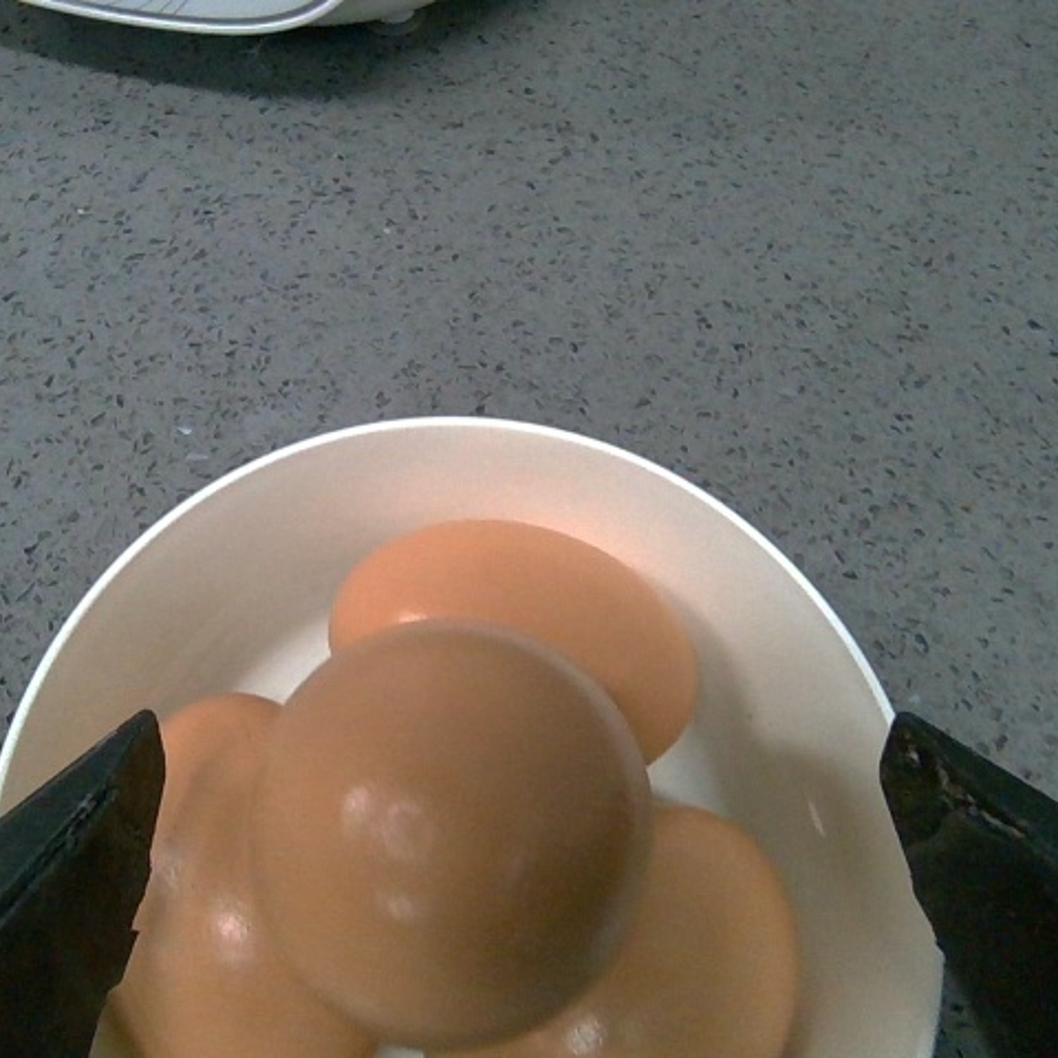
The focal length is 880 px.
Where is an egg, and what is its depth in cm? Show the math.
Pixel: (536, 583)
Opposite edges: (362, 561), (697, 679)
Span in pixels = √((697 - 362)² + (679 - 561)²) = 355 px
True span ≈ 5.2 cm
Distance from the camera = focal length × true span / span in pixels = 880 × 5.2 / 355 = 12.9 cm
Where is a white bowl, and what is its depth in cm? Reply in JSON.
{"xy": [214, 605], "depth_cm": 13.1}
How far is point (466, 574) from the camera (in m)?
0.127
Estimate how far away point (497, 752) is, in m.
0.075
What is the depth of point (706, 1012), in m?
0.101
